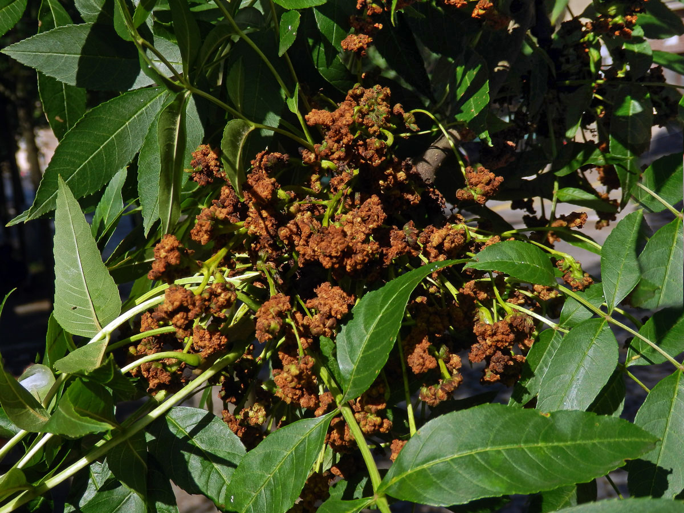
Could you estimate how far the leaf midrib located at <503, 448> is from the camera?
28.2 cm

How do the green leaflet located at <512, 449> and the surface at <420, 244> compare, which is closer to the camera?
the green leaflet located at <512, 449>

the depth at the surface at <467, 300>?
34.9 cm

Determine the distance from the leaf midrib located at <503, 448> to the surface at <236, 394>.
13.0 cm

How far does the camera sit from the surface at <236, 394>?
36.5 cm

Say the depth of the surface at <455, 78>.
36.5 cm

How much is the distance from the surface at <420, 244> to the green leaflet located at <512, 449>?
9.7 cm

